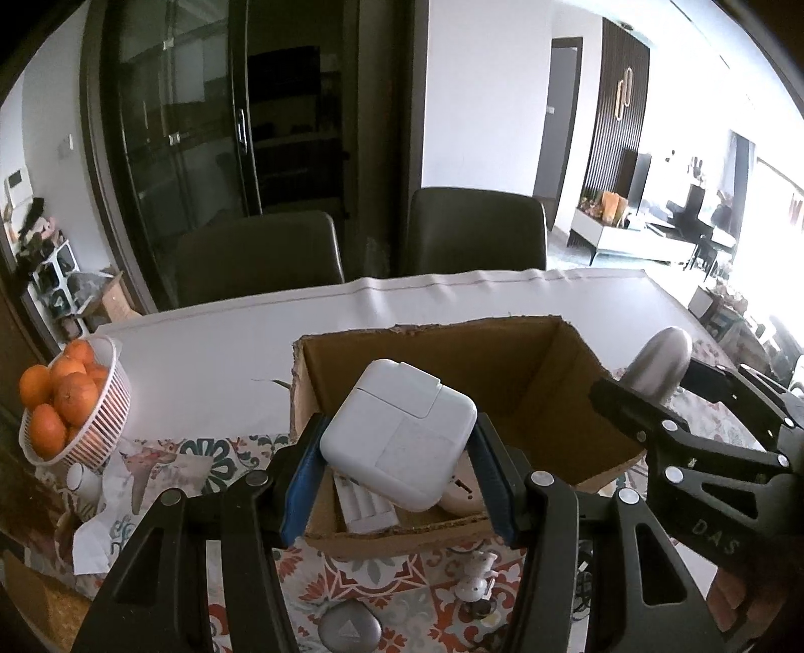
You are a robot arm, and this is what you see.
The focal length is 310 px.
width of the white square power adapter near (397, 432) in scene: 1.7 in
the open cardboard box near (532, 367)/the white square power adapter near (397, 432) closer to camera: the white square power adapter
